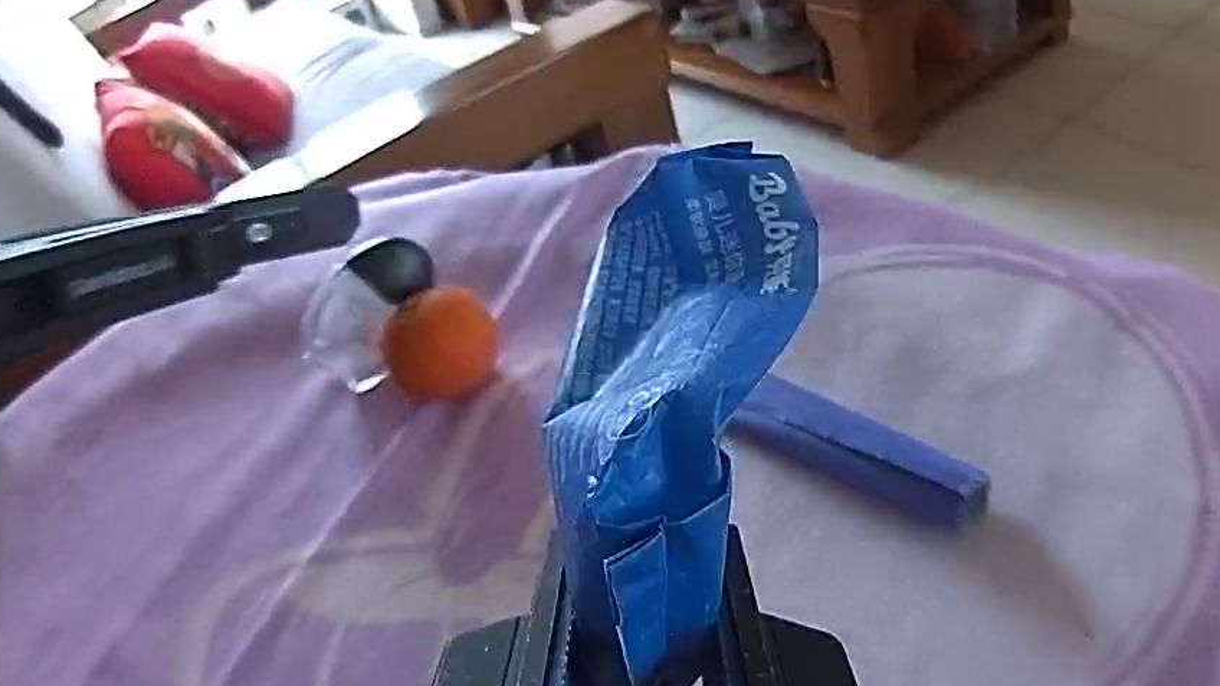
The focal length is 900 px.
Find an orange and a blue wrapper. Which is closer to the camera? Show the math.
Orange: pixel (443, 332), depth ≈ 27.9 cm
Blue wrapper: pixel (698, 288), depth ≈ 10.5 cm
Compare the depths: 10.5 < 27.9
Closer: blue wrapper
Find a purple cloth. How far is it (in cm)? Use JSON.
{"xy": [1202, 586], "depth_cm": 17.0}
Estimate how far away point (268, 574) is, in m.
0.250
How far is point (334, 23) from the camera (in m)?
2.145
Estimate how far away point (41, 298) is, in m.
0.150
